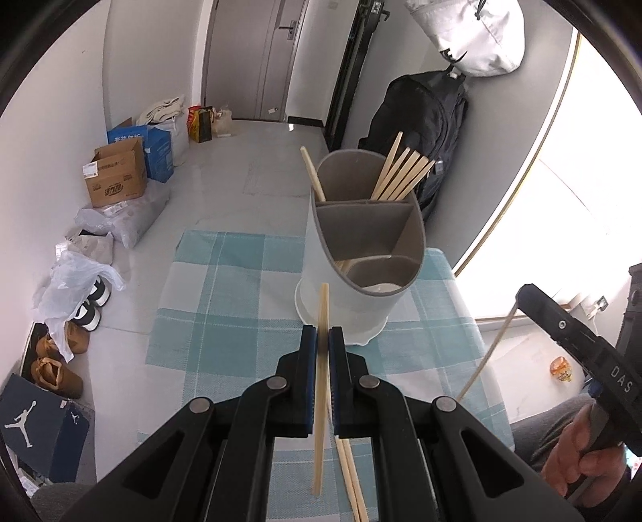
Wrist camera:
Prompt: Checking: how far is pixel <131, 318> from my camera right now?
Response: The distance from the camera to pixel <131, 318> is 24.0 inches.

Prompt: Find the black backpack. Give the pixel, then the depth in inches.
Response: <421, 121>, 14.9 inches

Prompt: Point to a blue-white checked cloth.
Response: <225, 305>

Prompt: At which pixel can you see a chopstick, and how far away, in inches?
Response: <321, 386>, 4.5 inches

